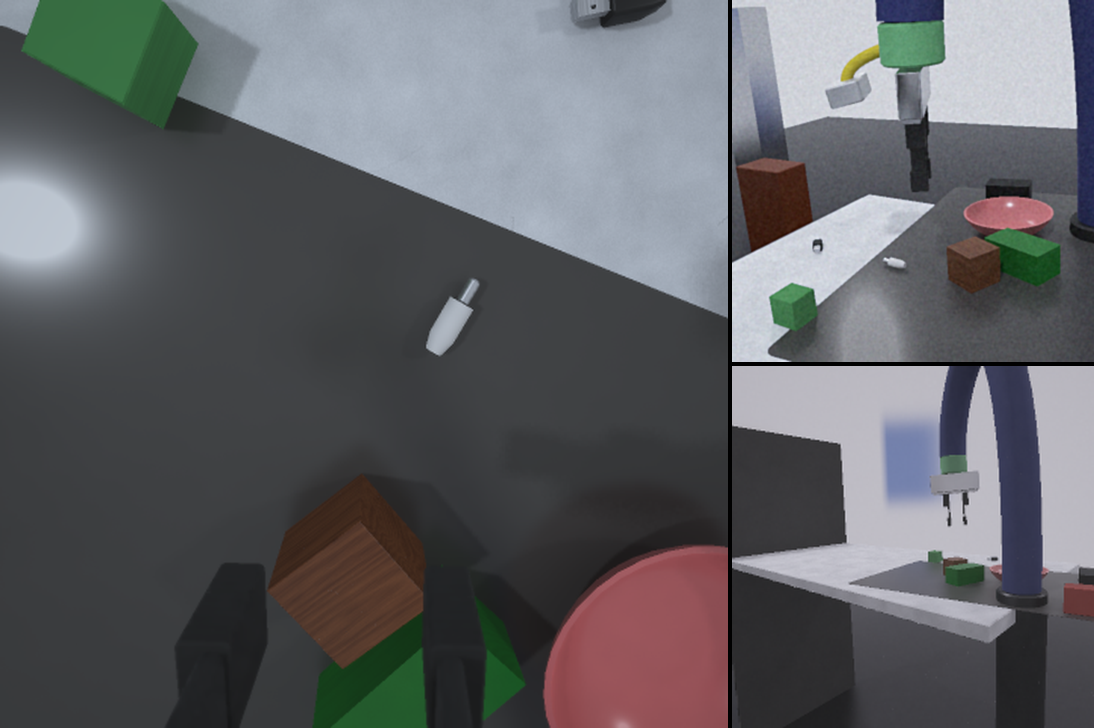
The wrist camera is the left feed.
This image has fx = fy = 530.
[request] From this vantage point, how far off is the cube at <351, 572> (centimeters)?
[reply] 19.6 centimetres
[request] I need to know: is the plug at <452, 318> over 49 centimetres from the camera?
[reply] No
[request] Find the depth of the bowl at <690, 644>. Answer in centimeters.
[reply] 24.7 centimetres
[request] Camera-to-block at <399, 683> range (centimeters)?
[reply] 21.3 centimetres
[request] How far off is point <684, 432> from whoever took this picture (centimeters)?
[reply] 23.0 centimetres
